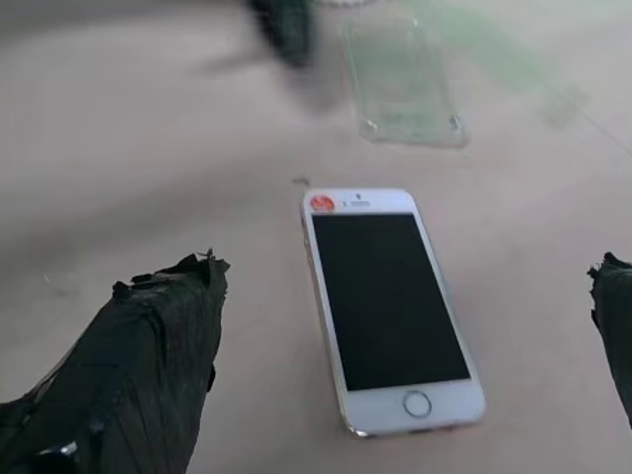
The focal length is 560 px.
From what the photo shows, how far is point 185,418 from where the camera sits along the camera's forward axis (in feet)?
0.28

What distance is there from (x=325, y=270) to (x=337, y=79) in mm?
140

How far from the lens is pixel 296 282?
0.738ft

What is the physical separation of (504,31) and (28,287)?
36.0cm

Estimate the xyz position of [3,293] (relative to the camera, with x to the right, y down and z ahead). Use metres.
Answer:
(-0.110, 0.020, 0.202)

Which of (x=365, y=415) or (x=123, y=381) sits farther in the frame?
(x=365, y=415)

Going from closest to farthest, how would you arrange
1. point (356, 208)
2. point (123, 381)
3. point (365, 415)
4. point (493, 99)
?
point (123, 381) → point (365, 415) → point (356, 208) → point (493, 99)

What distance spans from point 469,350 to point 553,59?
0.893 feet

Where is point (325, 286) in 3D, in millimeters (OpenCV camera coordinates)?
(4, 20, 225)

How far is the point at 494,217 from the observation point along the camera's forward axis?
26.9 centimetres

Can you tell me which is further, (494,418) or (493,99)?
(493,99)

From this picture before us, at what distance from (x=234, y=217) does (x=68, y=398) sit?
0.18 m

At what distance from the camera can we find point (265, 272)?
22.4 cm

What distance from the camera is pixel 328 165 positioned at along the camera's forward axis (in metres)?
0.27

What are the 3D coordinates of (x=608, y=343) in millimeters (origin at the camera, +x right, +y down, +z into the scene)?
(50, 18, 91)

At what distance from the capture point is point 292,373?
0.20 metres

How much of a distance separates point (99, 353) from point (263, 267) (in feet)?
0.52

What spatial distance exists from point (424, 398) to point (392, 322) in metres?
0.03

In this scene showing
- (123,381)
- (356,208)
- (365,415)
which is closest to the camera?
(123,381)

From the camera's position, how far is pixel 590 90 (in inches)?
14.66

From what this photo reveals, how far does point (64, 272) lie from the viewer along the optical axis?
21.0 centimetres

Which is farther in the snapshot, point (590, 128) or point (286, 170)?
point (590, 128)

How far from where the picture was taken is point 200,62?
30.2 cm
